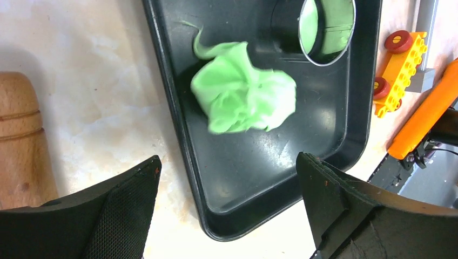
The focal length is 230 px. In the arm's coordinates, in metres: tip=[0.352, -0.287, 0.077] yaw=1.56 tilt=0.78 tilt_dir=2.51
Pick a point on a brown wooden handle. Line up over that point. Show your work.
Brown wooden handle: pixel (27, 184)
Spot straight below the gripper: (197, 136)
Gap right in the image ≈ -0.109 m
Gap up in the image ≈ -0.003 m
Image right, in the arm's axes = (cos(yaw), sin(yaw)) = (cos(1.56), sin(1.56)) = (0.011, 1.000)
Image up, in the arm's axes = (-sin(yaw), cos(yaw)) = (-1.000, 0.011)
Move = gap right × image right + gap up × image up = -0.109 × (0.011, 1.000) + (-0.003) × (-1.000, 0.011) = (0.002, -0.109) m
Goal = tip + move = (0.352, -0.287) + (0.002, -0.109) = (0.354, -0.396) m
Distance to move = √(0.002² + (-0.109)²) = 0.109 m
Lined up before moving (within 0.02 m)? 0.109 ≥ 0.02, so no
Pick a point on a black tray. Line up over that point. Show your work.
Black tray: pixel (242, 175)
Spot straight below the gripper: (197, 136)
Gap right in the image ≈ 0.048 m
Gap up in the image ≈ -0.049 m
Image right, in the arm's axes = (cos(yaw), sin(yaw)) = (cos(1.56), sin(1.56)) = (0.011, 1.000)
Image up, in the arm's axes = (-sin(yaw), cos(yaw)) = (-1.000, 0.011)
Move = gap right × image right + gap up × image up = 0.048 × (0.011, 1.000) + (-0.049) × (-1.000, 0.011) = (0.050, 0.047) m
Goal = tip + move = (0.352, -0.287) + (0.050, 0.047) = (0.402, -0.240) m
Distance to move = √(0.050² + 0.047²) = 0.069 m
Lined up before moving (within 0.02 m)? 0.069 ≥ 0.02, so no
